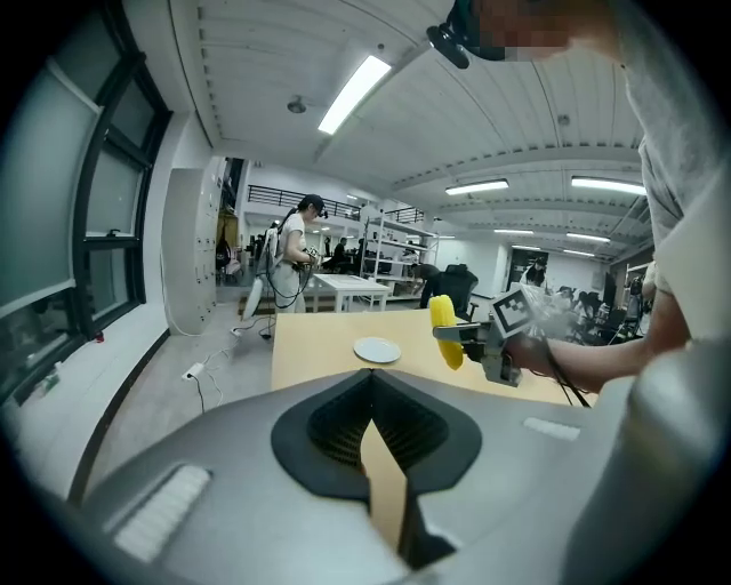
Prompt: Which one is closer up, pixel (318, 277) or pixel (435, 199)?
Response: Pixel (318, 277)

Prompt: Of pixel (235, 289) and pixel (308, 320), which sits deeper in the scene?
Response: Pixel (235, 289)

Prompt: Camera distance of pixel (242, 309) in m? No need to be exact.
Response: 2.4 meters

